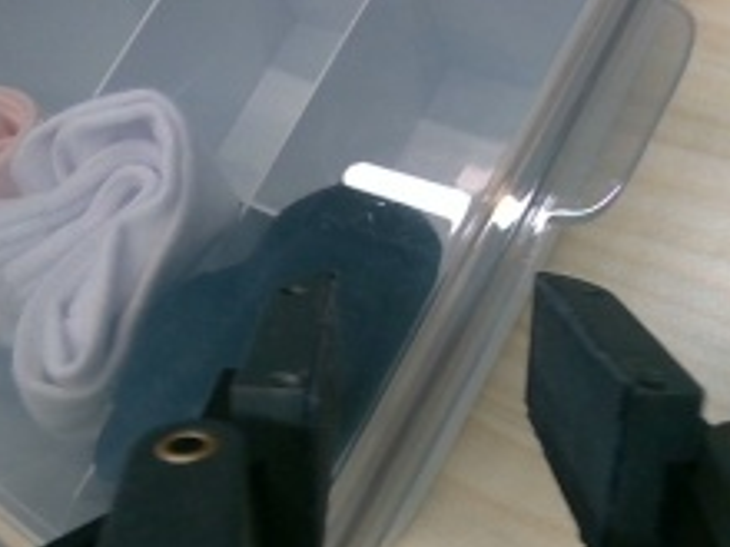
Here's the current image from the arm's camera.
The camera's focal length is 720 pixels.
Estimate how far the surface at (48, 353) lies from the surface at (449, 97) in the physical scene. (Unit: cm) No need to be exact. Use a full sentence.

The segment joining the surface at (449, 97) and the surface at (48, 353) has a length of 14 centimetres.

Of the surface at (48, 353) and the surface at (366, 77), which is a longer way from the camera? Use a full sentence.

Checking the surface at (48, 353) against the surface at (366, 77), the farther from the camera turns out to be the surface at (366, 77).

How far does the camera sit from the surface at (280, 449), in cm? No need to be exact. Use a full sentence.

Relative to the camera, the surface at (280, 449) sits at a depth of 7 centimetres.

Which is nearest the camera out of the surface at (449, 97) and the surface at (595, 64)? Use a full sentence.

Measured from the camera, the closer of the surface at (449, 97) and the surface at (595, 64) is the surface at (595, 64).

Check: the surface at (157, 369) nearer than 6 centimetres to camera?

no

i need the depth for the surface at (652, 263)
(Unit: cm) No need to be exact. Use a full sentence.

The surface at (652, 263) is at a depth of 19 centimetres.

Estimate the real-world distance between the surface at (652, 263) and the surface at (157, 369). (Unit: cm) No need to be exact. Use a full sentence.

As the crow flies, the surface at (652, 263) to the surface at (157, 369) is 13 centimetres.

